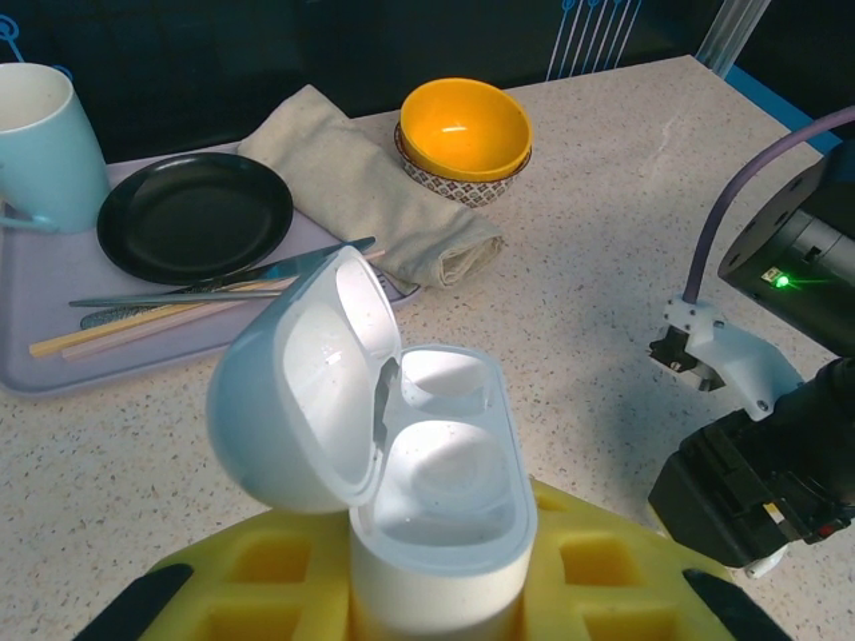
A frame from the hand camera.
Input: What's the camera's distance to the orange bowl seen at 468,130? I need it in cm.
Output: 47.4cm
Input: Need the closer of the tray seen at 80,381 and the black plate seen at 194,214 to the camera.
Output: the tray
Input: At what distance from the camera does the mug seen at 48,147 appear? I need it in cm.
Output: 35.3cm
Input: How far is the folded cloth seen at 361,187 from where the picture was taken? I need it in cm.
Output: 44.7cm
